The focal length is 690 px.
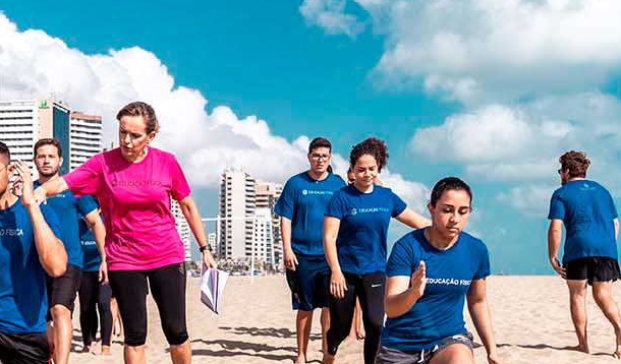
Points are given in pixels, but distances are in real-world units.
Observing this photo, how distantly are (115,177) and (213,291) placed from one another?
1.67 m

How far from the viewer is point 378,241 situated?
5776 millimetres

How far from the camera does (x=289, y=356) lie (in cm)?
763

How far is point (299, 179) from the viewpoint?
22.4ft

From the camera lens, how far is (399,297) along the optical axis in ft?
12.1

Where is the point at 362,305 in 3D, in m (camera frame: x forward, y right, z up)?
(5.79, 0.42, -1.03)

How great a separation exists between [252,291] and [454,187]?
956 inches

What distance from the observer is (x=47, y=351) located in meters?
4.00

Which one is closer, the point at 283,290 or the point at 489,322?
the point at 489,322

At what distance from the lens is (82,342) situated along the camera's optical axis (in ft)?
27.9

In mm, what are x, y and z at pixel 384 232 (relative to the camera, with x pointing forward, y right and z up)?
(5832, 582, -426)

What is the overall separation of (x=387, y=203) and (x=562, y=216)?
2.49 metres

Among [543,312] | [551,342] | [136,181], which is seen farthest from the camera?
[543,312]

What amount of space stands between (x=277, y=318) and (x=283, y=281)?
3945 centimetres

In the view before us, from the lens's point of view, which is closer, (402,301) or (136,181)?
(402,301)

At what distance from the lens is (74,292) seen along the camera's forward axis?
5565 millimetres

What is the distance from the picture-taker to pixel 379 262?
5.83 metres

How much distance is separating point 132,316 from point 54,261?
32.4 inches

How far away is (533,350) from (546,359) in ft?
2.26

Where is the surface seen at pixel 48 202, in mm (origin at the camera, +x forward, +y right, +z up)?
(5320, -2110, -162)

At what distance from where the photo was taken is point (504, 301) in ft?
56.5

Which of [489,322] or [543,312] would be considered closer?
[489,322]

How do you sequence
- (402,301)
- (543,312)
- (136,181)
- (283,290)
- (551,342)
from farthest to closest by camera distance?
1. (283,290)
2. (543,312)
3. (551,342)
4. (136,181)
5. (402,301)
